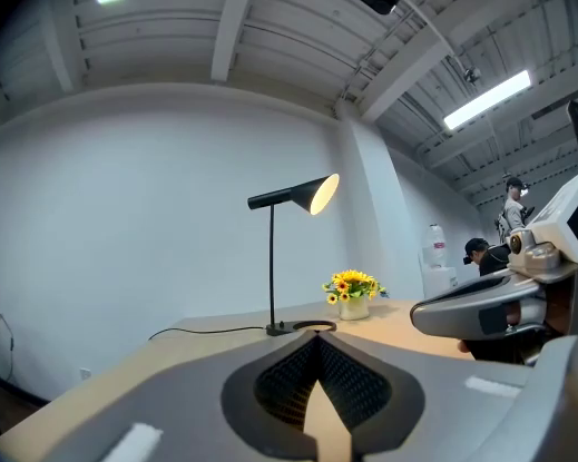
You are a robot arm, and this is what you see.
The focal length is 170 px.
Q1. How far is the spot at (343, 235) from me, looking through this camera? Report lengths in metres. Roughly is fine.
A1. 1.4 m

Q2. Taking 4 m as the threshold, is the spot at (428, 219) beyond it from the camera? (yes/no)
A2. no

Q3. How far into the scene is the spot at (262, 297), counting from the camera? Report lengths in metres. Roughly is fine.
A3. 1.0 m

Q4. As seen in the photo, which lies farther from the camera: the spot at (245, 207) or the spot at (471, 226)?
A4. the spot at (471, 226)

